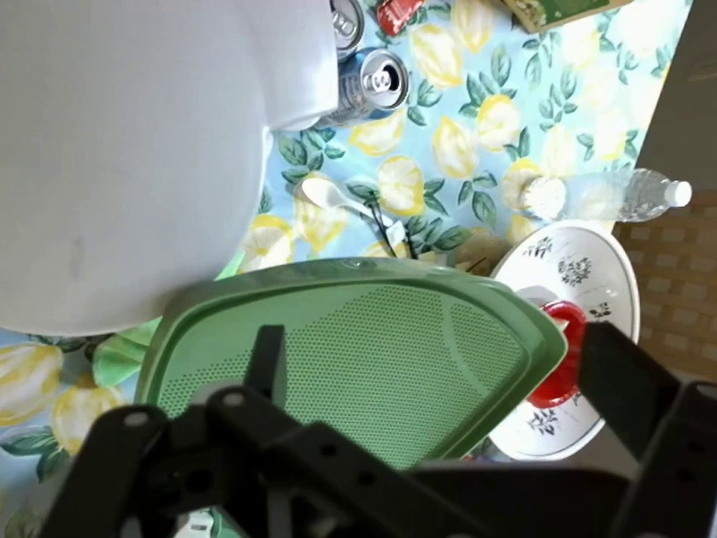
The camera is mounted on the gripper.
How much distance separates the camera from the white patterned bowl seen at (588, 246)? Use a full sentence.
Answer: The white patterned bowl seen at (588, 246) is at a depth of 78.0 cm.
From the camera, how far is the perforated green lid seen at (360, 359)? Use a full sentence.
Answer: Relative to the camera, the perforated green lid seen at (360, 359) sits at a depth of 33.5 cm.
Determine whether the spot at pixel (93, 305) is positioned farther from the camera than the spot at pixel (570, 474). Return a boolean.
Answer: True
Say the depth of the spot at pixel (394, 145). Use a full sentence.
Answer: The spot at pixel (394, 145) is at a depth of 64.9 cm.
